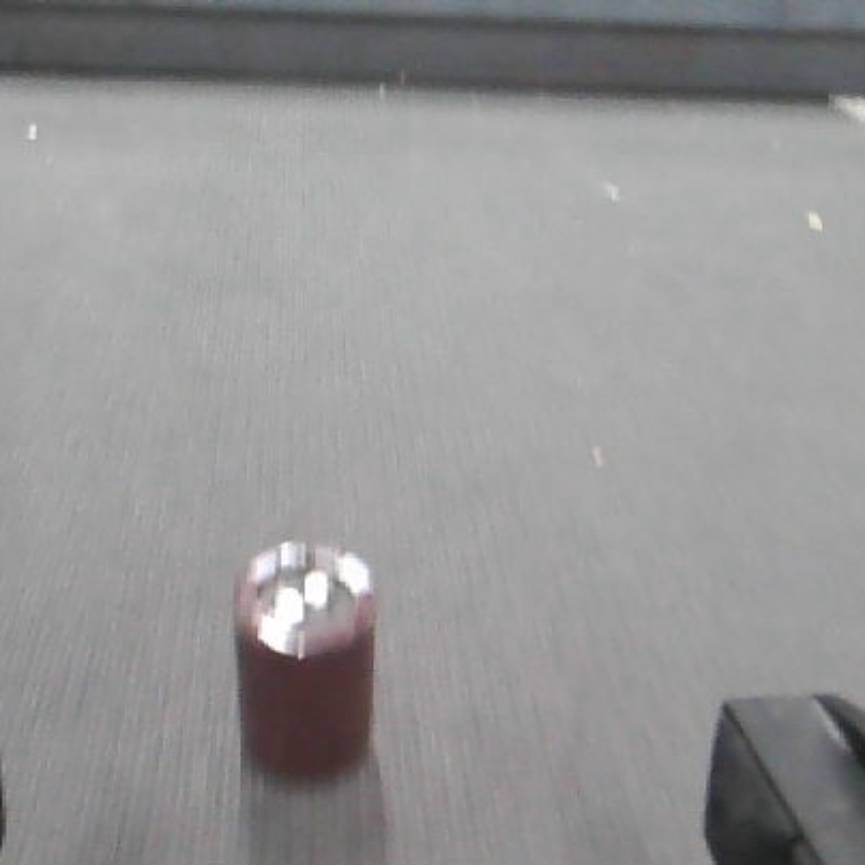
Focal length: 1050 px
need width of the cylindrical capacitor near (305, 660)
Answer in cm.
Roughly 2.8 cm.
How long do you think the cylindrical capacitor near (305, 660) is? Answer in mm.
53 mm.
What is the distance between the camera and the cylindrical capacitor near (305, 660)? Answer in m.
0.211 m or so.
